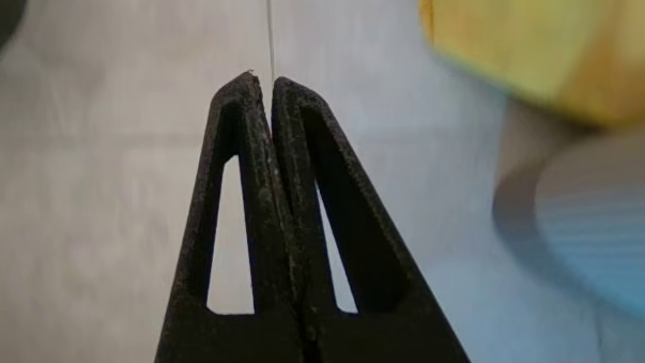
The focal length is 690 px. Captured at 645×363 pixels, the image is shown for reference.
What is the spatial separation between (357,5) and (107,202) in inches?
12.82

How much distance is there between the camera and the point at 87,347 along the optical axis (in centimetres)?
63.9

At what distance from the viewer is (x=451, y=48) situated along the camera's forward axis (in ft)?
2.26

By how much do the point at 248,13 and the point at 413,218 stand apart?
0.871 feet

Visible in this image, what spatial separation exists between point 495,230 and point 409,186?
0.315 ft

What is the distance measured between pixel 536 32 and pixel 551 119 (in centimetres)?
15.9

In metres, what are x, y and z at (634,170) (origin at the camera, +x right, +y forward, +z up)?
(0.210, 0.508, 0.009)

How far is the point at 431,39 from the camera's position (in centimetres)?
70.3

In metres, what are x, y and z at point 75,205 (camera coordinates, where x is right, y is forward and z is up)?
(-0.243, 0.653, -0.024)

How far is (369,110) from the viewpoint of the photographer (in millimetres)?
713

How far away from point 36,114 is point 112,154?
8.8 centimetres

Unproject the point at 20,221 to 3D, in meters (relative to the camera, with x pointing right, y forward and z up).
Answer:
(-0.294, 0.641, -0.040)

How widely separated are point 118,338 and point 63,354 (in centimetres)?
5.3

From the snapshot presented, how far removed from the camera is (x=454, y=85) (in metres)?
0.73

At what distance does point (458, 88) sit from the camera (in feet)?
2.40

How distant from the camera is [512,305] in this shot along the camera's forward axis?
72.1 centimetres

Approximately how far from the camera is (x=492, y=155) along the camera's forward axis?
732 millimetres

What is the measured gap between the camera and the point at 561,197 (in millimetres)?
593
